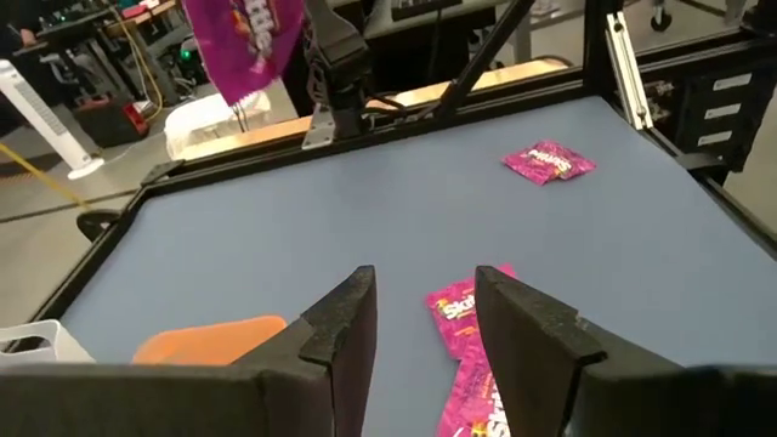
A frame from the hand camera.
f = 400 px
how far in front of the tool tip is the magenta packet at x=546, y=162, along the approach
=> 35.6 cm
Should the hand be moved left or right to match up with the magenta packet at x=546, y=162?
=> Right
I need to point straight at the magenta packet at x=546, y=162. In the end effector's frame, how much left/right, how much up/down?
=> 16.9 cm right, then 3.5 cm down
